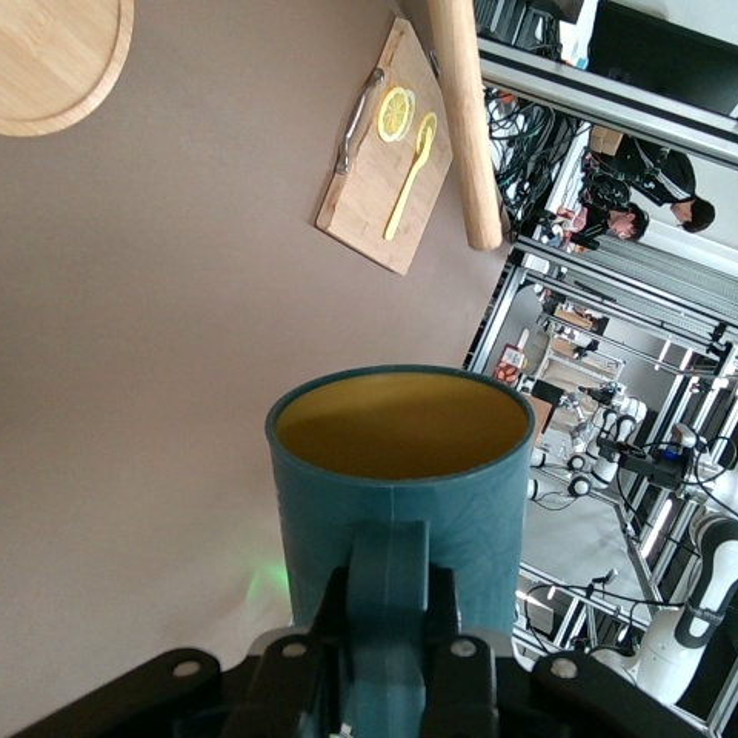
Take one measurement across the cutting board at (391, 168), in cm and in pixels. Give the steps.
Real span ≈ 23.6 cm
Opposite edges: (359, 251), (431, 70)
Apparent span = sqrt((431 - 359)^2 + (251 - 70)^2) = 195 px
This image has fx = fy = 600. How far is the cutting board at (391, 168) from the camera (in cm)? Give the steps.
Depth = focal length * real span / apparent span = 600 * 23.6 / 195 = 72.6 cm
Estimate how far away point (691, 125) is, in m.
0.676
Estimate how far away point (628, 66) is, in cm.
117.0
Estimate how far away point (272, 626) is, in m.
1.151
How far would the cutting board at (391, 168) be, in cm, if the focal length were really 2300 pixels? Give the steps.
Depth = focal length * real span / apparent span = 2300 * 23.6 / 195 = 278.4 cm
